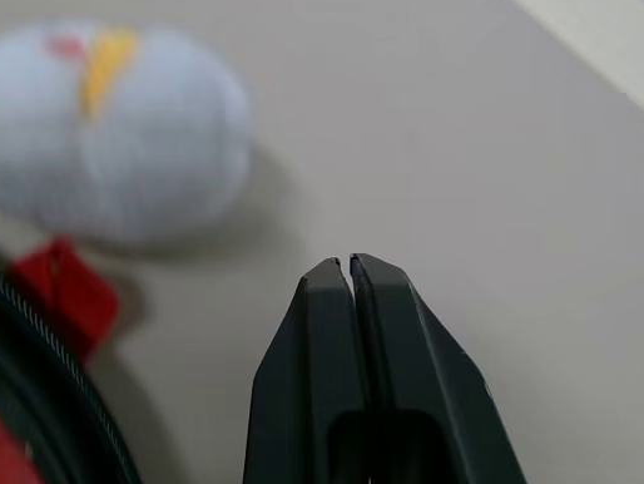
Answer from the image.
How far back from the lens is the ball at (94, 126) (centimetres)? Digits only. 10.9
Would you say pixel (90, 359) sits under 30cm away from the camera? yes
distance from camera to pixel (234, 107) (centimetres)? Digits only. 13.0
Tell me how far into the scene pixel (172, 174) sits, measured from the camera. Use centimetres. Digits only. 12.0
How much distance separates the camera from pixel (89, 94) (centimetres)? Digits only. 11.0
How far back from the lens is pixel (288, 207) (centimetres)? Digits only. 17.8
